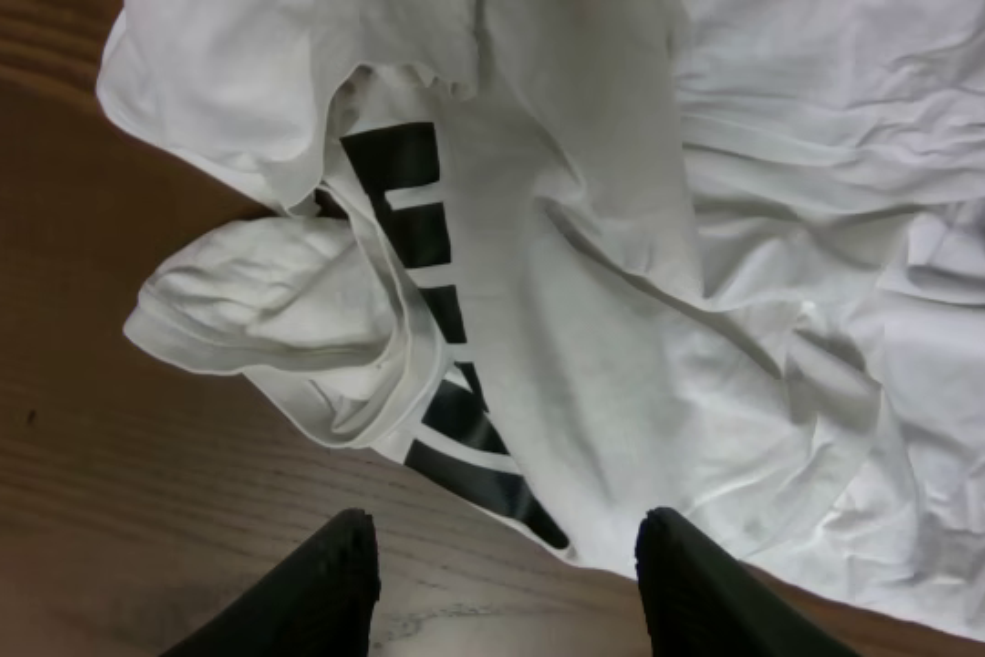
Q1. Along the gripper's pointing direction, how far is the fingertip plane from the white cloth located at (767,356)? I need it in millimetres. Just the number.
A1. 167

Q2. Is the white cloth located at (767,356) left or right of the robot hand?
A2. right

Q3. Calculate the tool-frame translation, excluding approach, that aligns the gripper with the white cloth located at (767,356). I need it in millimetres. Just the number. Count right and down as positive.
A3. (118, 58)

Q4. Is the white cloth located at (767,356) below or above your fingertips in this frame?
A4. above

